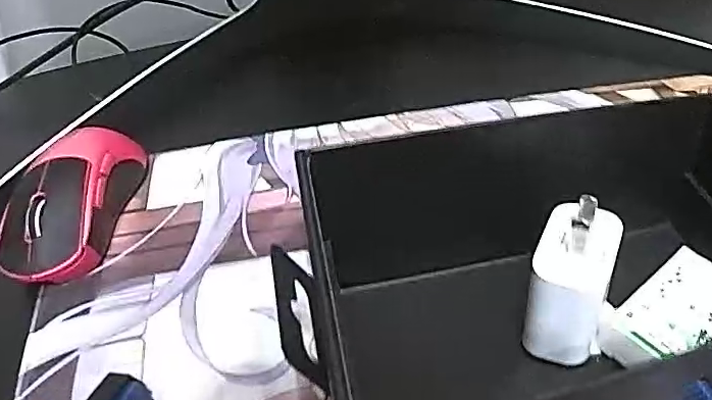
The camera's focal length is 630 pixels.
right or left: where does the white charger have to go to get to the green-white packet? right
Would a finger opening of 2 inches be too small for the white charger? no
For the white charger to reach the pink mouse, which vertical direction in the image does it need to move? up
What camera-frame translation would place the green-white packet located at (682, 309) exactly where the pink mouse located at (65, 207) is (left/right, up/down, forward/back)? 10.3 inches to the left; 1.4 inches up; 1.7 inches forward
